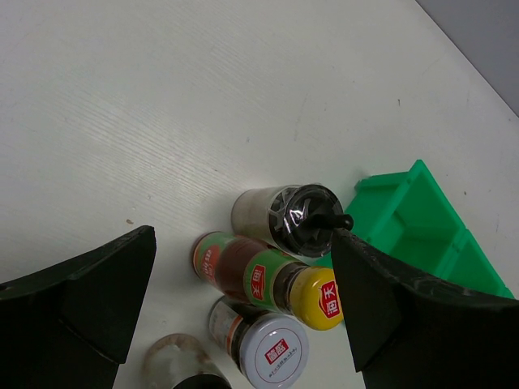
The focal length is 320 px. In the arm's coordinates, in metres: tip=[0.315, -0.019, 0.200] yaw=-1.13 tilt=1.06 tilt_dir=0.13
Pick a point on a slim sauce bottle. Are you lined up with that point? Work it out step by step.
Slim sauce bottle: pixel (255, 273)
Where the gripper would land, going straight down: (159, 230)
Gap right in the picture ~ 0.035 m
Gap up in the picture ~ -0.027 m
Picture right, in the arm's axes = (cos(yaw), sin(yaw)) = (cos(-1.13), sin(-1.13)) = (0.427, -0.904)
Picture up, in the arm's axes = (-sin(yaw), cos(yaw)) = (0.904, 0.427)
Move = gap right * picture right + gap up * picture up = 0.035 * (0.427, -0.904) + (-0.027) * (0.904, 0.427) = (-0.009, -0.043) m
New position = tip + move = (0.315, -0.019) + (-0.009, -0.043) = (0.306, -0.062) m
Distance to move = sqrt((-0.009)**2 + (-0.043)**2) = 0.044 m
Lined up (within 0.02 m)? 0.044 >= 0.02, so no
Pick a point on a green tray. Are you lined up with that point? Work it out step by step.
Green tray: pixel (402, 214)
Where the gripper would land, going straight down: (159, 230)
Gap right in the picture ~ 0.333 m
Gap up in the picture ~ 0.021 m
Picture right, in the arm's axes = (cos(yaw), sin(yaw)) = (cos(-1.13), sin(-1.13)) = (0.427, -0.904)
Picture up, in the arm's axes = (-sin(yaw), cos(yaw)) = (0.904, 0.427)
Move = gap right * picture right + gap up * picture up = 0.333 * (0.427, -0.904) + 0.021 * (0.904, 0.427) = (0.161, -0.292) m
New position = tip + move = (0.315, -0.019) + (0.161, -0.292) = (0.476, -0.311) m
Distance to move = sqrt(0.161**2 + (-0.292)**2) = 0.333 m
Lined up (within 0.02 m)? 0.333 >= 0.02, so no
